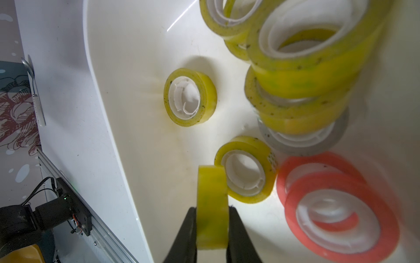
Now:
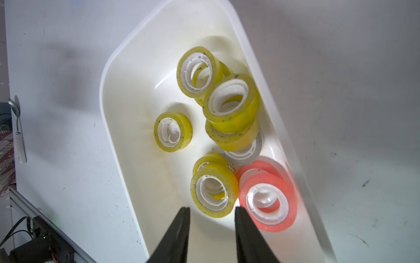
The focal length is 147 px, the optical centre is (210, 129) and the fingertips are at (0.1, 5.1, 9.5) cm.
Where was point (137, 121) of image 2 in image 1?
[142, 83]
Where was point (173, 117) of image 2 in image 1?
[190, 75]
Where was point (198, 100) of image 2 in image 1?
[232, 45]
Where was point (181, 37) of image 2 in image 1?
out of view
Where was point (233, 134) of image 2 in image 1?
[307, 102]
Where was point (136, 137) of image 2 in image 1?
[140, 104]
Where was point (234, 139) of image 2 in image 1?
[308, 112]
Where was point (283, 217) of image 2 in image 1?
[362, 246]
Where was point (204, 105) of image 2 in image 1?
[249, 42]
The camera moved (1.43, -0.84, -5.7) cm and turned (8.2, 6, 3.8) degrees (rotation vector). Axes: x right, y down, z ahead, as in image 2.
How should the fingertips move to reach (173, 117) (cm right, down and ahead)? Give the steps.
Match in image 1: (190, 75)
Lens distortion: small, but non-square pixels can throw off triangulation
Depth: about 18.4 cm
Right of the camera = (x - centre x) * depth / focal length = (173 - 210) * 18.4 / 147 = -4.6 cm
Down from the camera = (y - centre y) * depth / focal length = (117 - 129) * 18.4 / 147 = -1.5 cm
Offset = (right, down, depth) - fingertips = (-4.6, -1.5, 18.4) - (0.1, 5.1, 9.5) = (-4.7, -6.6, 8.9) cm
Would the fingertips close on that exact spot? no
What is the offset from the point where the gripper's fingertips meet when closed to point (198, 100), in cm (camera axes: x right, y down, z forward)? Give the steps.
Match in image 1: (232, 45)
Lens distortion: small
Without the rotation = (232, 45) rotated by (-8.2, -6, -3.8) degrees = (211, 71)
Shift in y = 71 - 100 = -29 px
Pixels from centre = 71 - 129 = -58 px
Depth = (focal length * move down - pixels from centre * move ahead) / shift = (147 * (-0.84) - (-58) * (-5.7)) / (-29) = (-123.48 - 330.6) / (-29) = -454.08 / (-29) = 15.7 cm
Right of the camera: about -1.2 cm
Down from the camera: about -2.9 cm
Offset = (right, down, depth) - fingertips = (-1.2, -2.9, 15.7) - (0.1, 5.1, 9.5) = (-1.3, -8.0, 6.2) cm
Would the fingertips close on that exact spot? no
